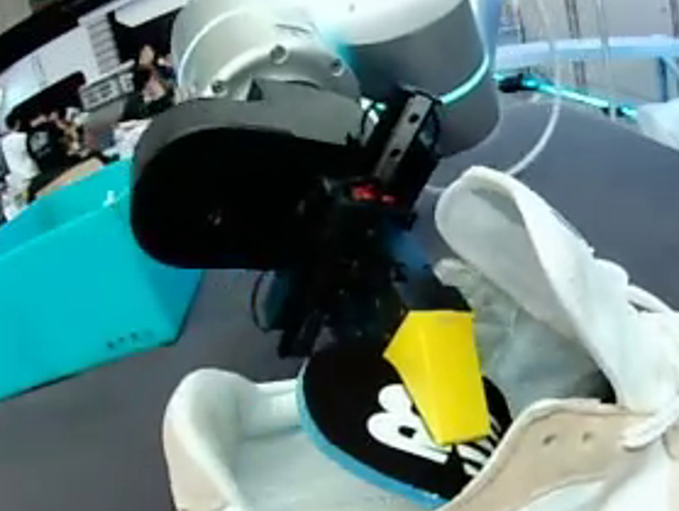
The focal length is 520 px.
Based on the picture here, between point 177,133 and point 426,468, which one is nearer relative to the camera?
point 426,468

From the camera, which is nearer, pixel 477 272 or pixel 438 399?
pixel 438 399

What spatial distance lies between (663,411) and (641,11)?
433.0 centimetres

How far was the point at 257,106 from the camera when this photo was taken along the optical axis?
0.201 m

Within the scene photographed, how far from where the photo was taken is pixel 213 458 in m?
0.147

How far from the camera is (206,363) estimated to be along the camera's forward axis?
40.5cm

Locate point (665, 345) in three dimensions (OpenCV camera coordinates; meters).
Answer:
(0.105, 0.026, 0.142)

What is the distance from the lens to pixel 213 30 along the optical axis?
28.9cm

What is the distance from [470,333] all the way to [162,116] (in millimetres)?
142

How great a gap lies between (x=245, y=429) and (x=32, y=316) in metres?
0.360

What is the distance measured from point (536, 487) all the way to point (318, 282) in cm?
11.9

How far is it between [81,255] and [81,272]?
0.016 meters

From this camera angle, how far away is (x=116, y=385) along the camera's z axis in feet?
1.359

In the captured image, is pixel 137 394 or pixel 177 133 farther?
pixel 137 394

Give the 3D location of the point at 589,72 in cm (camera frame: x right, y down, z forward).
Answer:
(228.8, -186.8, 434.2)

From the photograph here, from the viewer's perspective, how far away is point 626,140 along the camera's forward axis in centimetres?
67.6

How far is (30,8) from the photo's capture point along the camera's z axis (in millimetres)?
5946

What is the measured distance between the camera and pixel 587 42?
215.1cm

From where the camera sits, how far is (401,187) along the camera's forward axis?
0.635ft

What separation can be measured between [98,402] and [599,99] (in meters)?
5.062

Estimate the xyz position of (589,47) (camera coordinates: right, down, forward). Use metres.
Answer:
(1.045, -0.971, 1.968)

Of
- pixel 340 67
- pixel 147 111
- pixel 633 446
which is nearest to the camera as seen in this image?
pixel 633 446

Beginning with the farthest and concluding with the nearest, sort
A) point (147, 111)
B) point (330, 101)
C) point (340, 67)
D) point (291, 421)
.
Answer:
1. point (147, 111)
2. point (340, 67)
3. point (330, 101)
4. point (291, 421)
